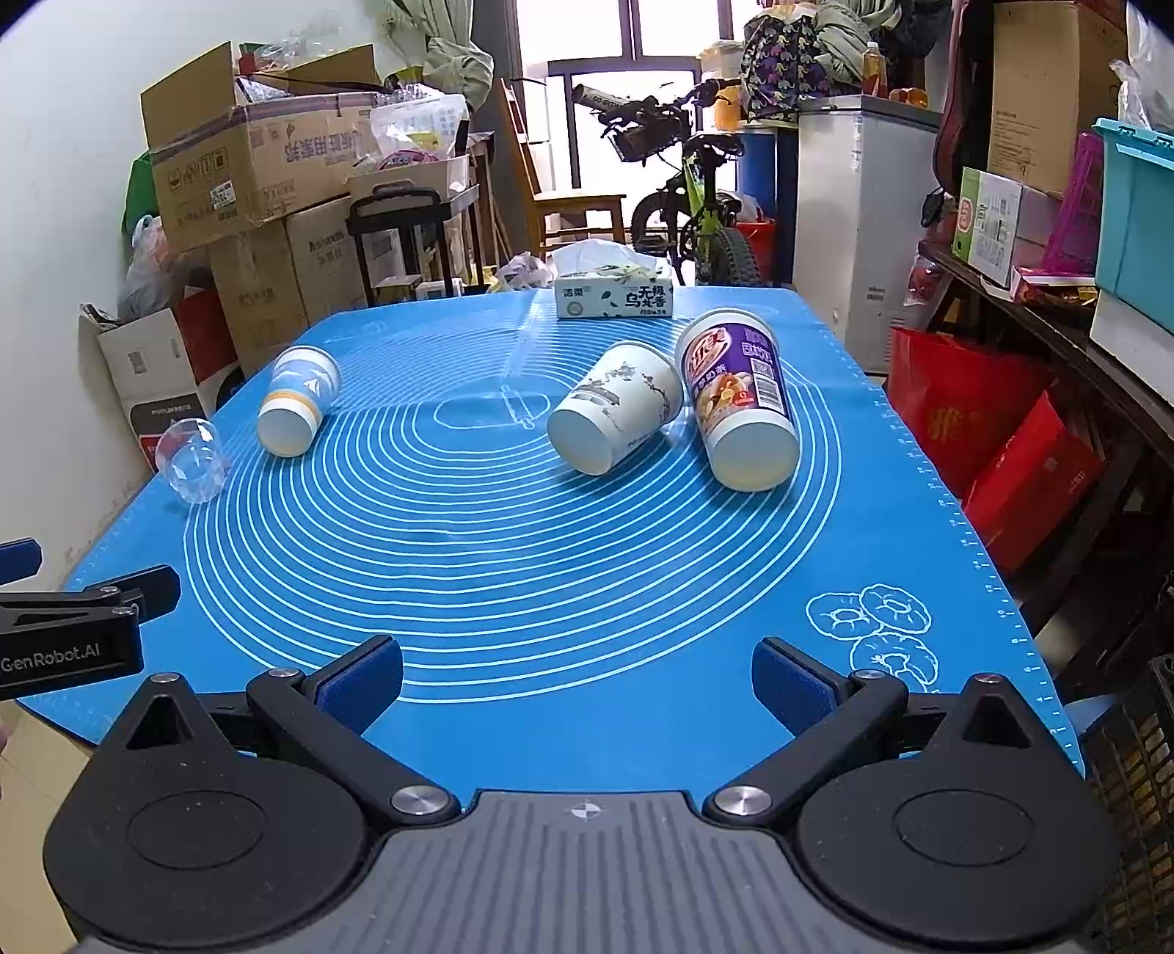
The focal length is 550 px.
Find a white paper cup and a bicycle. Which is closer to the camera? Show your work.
White paper cup: pixel (629, 395), depth ~ 32.0 cm
Bicycle: pixel (642, 127), depth ~ 121.6 cm
Compare the depths: 32.0 < 121.6
Closer: white paper cup
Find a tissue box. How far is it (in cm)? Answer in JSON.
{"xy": [613, 289], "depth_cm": 53.8}
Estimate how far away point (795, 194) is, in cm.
163.4
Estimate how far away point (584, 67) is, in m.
2.140
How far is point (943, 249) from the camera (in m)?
0.918
